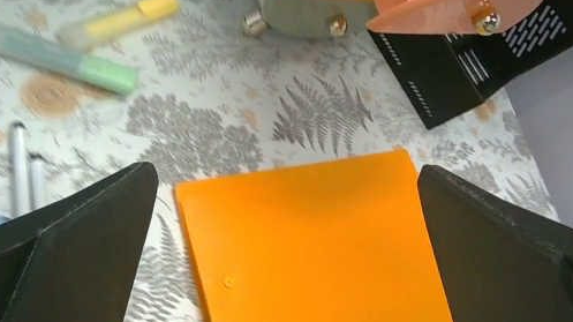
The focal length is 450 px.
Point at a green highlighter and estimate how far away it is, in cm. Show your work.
Location: (14, 44)
Endpoints: (51, 72), (60, 43)
Size in pixels = sqrt((60 - 51)**2 + (72 - 43)**2) = 30 px
Real size ~ 2.4 cm
Distance from the camera = focal length * real size / size in pixels = 450 * 2.4 / 30 = 36.0 cm
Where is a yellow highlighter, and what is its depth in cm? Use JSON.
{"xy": [83, 36], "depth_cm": 37.4}
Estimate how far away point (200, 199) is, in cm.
38.1
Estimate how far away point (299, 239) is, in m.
0.419
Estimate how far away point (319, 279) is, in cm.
41.1
